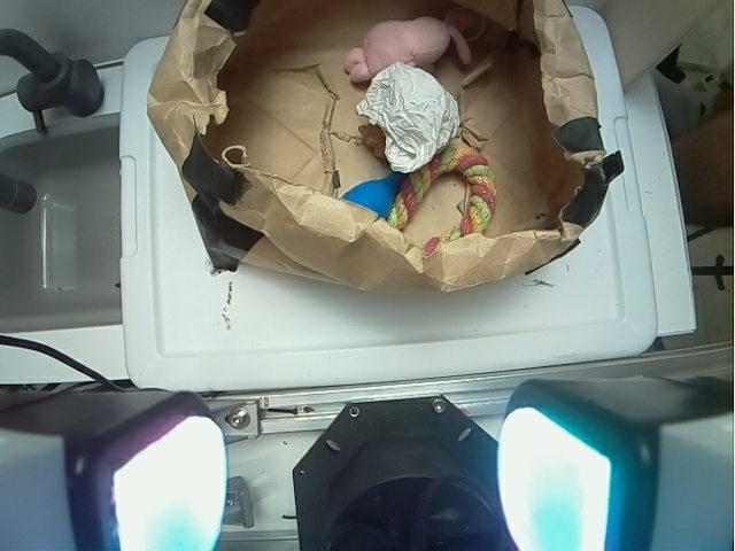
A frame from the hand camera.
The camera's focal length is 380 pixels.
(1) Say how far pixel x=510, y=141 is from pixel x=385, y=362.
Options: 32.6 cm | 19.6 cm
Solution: 19.6 cm
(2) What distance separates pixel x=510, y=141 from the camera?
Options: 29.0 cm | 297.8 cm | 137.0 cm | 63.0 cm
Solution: 29.0 cm
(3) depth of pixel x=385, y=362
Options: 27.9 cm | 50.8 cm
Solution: 27.9 cm
